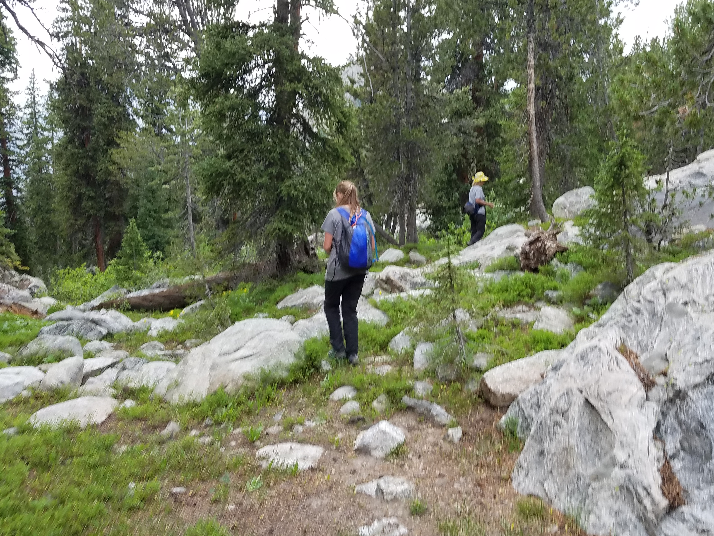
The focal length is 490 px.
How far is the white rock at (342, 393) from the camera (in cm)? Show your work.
Edge pixels: (329, 396), (356, 390)
Real size ≈ 34.4 cm
Size in pixels = √((356 - 329)² + (396 - 390)²) = 28 px
Distance from the camera = focal length · real size / size in pixels = 490 · 34.4 / 28 = 602.0 cm
